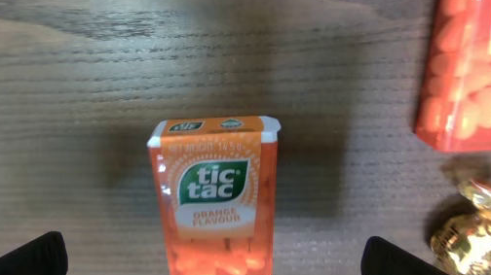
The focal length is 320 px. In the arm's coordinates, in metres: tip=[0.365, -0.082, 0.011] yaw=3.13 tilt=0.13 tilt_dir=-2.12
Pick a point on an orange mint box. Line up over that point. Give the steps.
Orange mint box: pixel (214, 210)
Going straight down, the gripper lands at: (208, 240)
Offset right in the image ≈ 0.002 m
Offset up in the image ≈ 0.012 m
Image right, in the arm's axes = (cos(yaw), sin(yaw)) = (cos(3.13), sin(3.13)) = (-1.000, 0.012)
Image up, in the arm's axes = (-sin(yaw), cos(yaw)) = (-0.012, -1.000)
Move = offset right * image right + offset up * image up = 0.002 * (-1.000, 0.012) + 0.012 * (-0.012, -1.000) = (-0.002, -0.012) m
New position = tip + move = (0.365, -0.082) + (-0.002, -0.012) = (0.363, -0.094) m
Length of the move = sqrt((-0.002)^2 + (-0.012)^2) = 0.012 m
Lined up before moving (within 0.02 m)? 0.012 < 0.02, so yes
